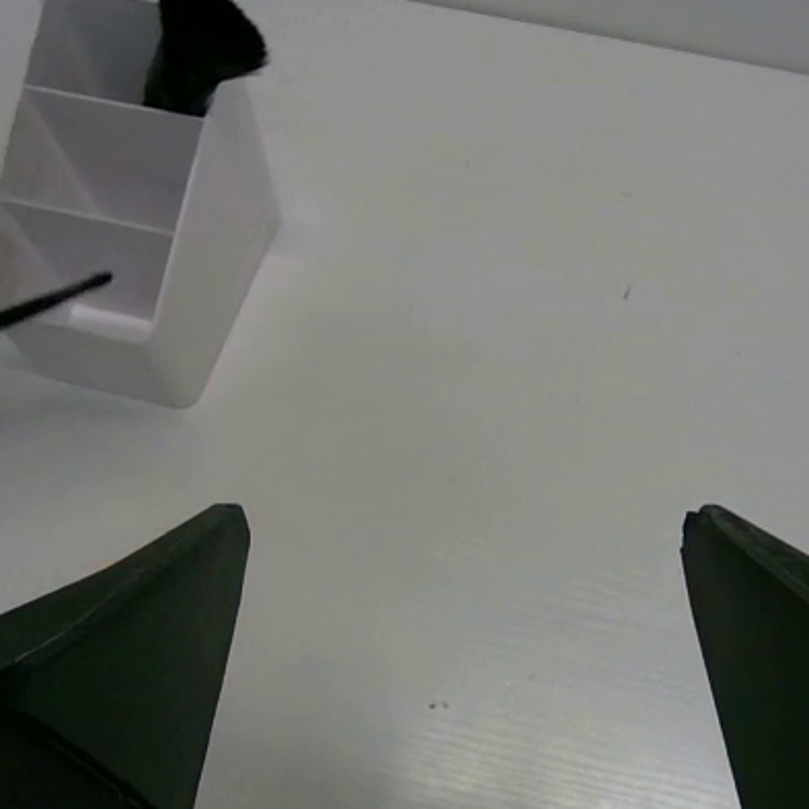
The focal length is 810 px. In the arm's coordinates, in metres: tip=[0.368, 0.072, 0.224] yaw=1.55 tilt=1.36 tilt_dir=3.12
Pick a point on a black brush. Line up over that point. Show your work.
Black brush: at (198, 37)
Going straight down, the gripper lands at: (472, 715)
Offset right in the picture ≈ -0.112 m
Offset up in the picture ≈ 0.244 m
Picture right, in the arm's axes = (cos(yaw), sin(yaw)) = (cos(1.55), sin(1.55)) = (0.021, 1.000)
Picture up, in the arm's axes = (-sin(yaw), cos(yaw)) = (-1.000, 0.021)
Move = offset right * picture right + offset up * picture up = -0.112 * (0.021, 1.000) + 0.244 * (-1.000, 0.021) = (-0.246, -0.107) m
Target = tip + move = (0.368, 0.072) + (-0.246, -0.107) = (0.122, -0.035) m
Length of the move = sqrt((-0.246)^2 + (-0.107)^2) = 0.268 m
Lined up already (within 0.02 m)? 0.268 >= 0.02, so no
